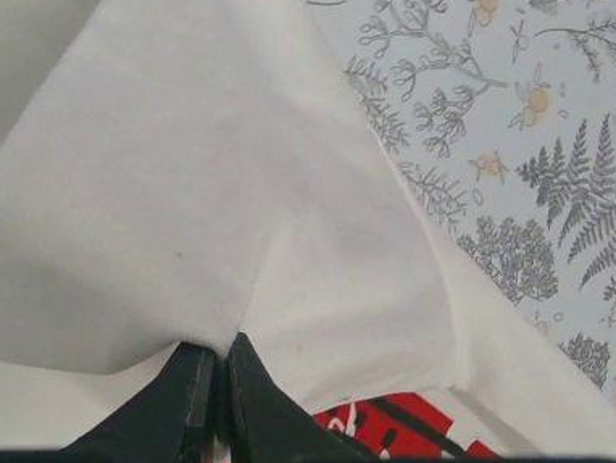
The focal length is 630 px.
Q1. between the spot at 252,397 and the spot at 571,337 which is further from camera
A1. spot at 571,337

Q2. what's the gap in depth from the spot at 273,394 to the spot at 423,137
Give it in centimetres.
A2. 20.9

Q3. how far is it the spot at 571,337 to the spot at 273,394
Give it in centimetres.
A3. 31.2

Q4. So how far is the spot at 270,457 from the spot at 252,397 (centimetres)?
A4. 2.4

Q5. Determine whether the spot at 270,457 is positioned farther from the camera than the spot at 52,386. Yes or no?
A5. no

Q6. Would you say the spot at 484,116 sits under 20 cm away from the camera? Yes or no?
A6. no

